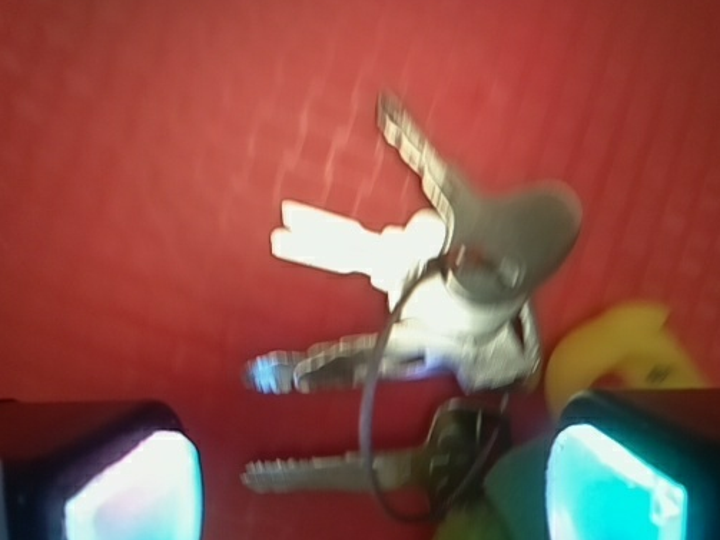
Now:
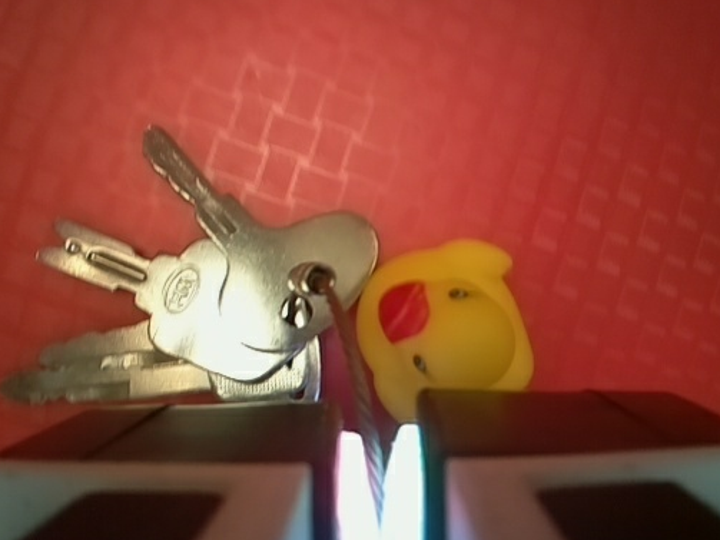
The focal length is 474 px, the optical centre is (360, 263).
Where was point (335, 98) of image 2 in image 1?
[545, 97]
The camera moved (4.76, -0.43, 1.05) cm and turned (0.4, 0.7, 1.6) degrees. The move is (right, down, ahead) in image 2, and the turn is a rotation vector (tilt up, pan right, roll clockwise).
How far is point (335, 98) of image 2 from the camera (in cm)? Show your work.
Match in image 1: (545, 97)
Lens distortion: small
With the camera's turn undone = (545, 97) rotated by (-0.4, -0.7, -1.6) degrees = (533, 96)
Shift in x = 533 − 335 = 198 px
Pixels from centre = 533 − 360 = 173 px
Depth = (focal length × move right − pixels from centre × move ahead) ÷ shift = (474 × 4.76 − 173 × 1.05) ÷ 198 = (2256.24 − 181.65) ÷ 198 = 2074.59 ÷ 198 = 10.5 cm
